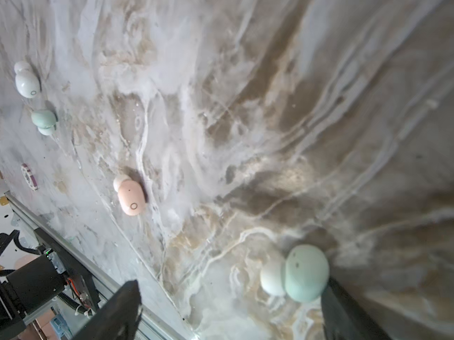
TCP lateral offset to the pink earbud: left 6.1 centimeters
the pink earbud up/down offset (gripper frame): up 0.2 centimeters
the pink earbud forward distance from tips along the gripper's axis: 6.3 centimeters
